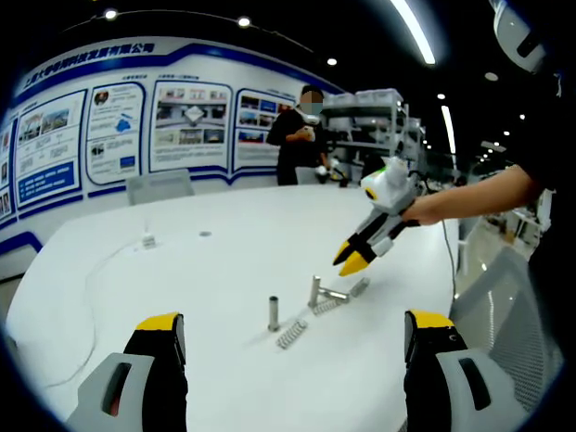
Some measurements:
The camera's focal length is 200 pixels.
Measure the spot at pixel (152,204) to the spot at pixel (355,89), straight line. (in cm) 429.5 centimetres
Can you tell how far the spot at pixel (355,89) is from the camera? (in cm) 341.4 centimetres
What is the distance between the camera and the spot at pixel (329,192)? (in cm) 131.6 centimetres
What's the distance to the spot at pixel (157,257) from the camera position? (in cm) 38.6 centimetres
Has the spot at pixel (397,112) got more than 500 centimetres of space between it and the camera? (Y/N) N
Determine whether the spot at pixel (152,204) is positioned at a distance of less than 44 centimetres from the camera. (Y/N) N
